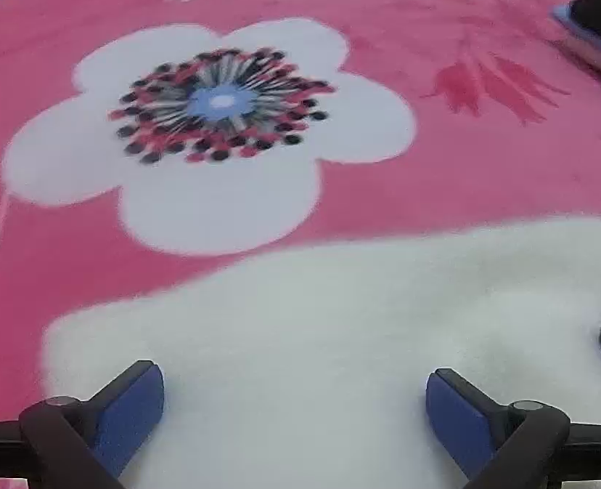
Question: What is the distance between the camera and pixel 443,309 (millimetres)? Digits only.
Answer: 164

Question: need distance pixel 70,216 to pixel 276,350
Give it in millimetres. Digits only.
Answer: 146

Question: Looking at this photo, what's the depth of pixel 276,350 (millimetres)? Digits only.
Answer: 155

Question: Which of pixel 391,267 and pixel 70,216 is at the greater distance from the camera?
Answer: pixel 70,216

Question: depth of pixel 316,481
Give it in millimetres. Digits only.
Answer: 131

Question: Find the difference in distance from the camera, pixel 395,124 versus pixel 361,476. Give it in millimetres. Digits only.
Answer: 197

